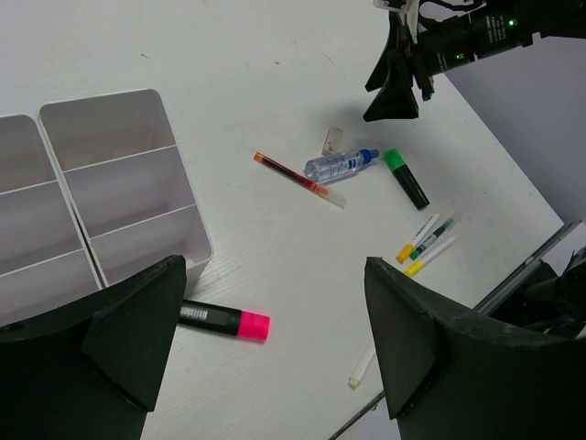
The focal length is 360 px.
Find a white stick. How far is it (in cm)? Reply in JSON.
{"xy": [363, 368], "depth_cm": 41.1}
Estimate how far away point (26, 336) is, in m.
0.065
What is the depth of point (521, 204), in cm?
66.1
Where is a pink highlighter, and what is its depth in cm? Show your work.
Location: (236, 323)
Edge pixels: (221, 333), (226, 308)
Size in pixels = √((226 - 221)² + (333 - 308)²) = 25 px
Actual size ≈ 2.5 cm
Distance from the camera = focal length × actual size / size in pixels = 360 × 2.5 / 25 = 36.0 cm
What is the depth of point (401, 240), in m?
0.518
